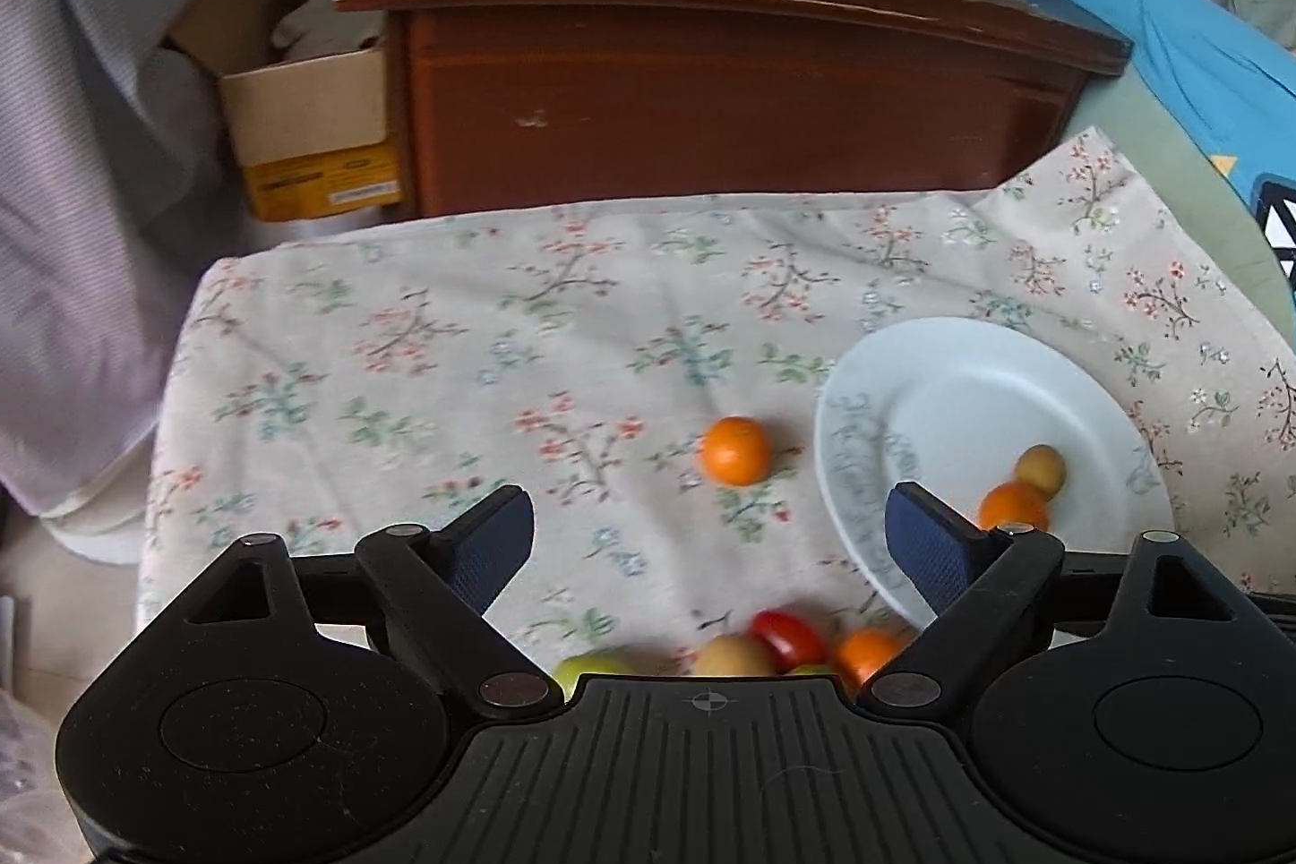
teleop here, will the orange near x=737, y=457 fit between the pads at 2 cm open? (yes/no) No.
Range to the white plate? Use a full sentence. The camera's distance to the white plate comes out to 33.0 cm.
The red tomato near x=797, y=646 from the orange near x=737, y=457, distance? Answer in a sentence. The real-world distance between the red tomato near x=797, y=646 and the orange near x=737, y=457 is approximately 8.3 cm.
